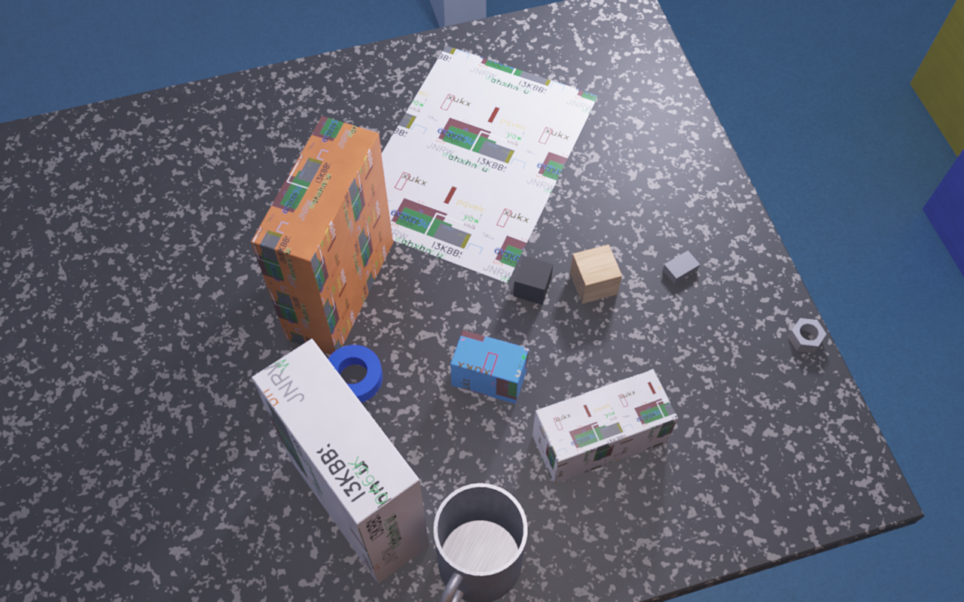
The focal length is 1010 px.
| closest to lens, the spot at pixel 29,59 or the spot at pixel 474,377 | spot at pixel 474,377 |
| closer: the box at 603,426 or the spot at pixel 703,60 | box at 603,426 |
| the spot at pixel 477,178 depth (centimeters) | 121.7 |
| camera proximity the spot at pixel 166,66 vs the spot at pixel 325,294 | spot at pixel 325,294 |
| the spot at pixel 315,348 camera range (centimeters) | 88.4 |
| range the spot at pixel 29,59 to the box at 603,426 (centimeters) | 207.3 |
